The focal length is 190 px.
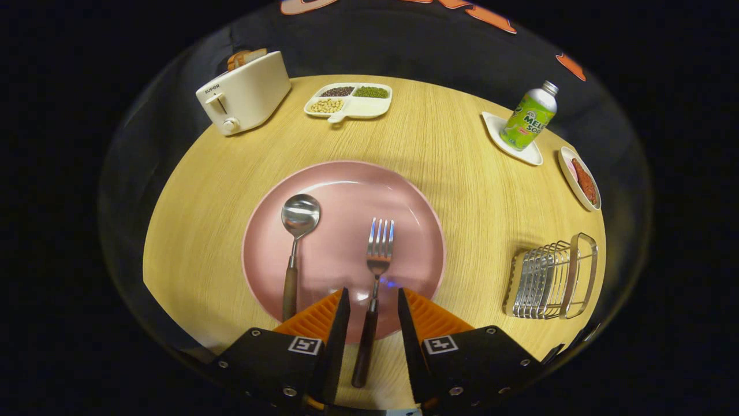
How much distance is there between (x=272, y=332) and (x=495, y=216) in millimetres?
273

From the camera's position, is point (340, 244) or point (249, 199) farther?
point (249, 199)

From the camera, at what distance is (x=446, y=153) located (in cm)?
25.6

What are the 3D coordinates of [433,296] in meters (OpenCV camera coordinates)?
(0.054, 0.084, 0.152)

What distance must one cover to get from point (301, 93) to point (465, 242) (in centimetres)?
48.0

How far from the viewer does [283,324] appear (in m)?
0.085

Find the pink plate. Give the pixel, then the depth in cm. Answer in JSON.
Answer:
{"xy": [346, 179], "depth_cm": 21.8}

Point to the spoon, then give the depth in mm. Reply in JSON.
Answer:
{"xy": [295, 242], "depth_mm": 187}

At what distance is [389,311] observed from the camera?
16.7 centimetres

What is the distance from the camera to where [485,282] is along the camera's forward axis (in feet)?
0.618

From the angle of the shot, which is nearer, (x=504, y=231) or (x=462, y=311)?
(x=462, y=311)

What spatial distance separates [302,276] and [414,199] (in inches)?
6.05

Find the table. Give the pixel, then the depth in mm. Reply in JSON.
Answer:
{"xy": [450, 150], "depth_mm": 259}

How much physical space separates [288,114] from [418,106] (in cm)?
25.7

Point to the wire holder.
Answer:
[551, 277]

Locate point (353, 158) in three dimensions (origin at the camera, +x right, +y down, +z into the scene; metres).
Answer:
(-0.028, -0.092, 0.251)

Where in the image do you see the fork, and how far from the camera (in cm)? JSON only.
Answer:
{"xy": [372, 288], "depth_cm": 18.0}

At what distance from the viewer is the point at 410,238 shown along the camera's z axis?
19.7cm

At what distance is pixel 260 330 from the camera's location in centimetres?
6.8

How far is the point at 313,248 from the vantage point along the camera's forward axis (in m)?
0.196

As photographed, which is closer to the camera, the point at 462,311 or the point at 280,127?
the point at 462,311

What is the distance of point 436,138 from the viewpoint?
10.55 inches
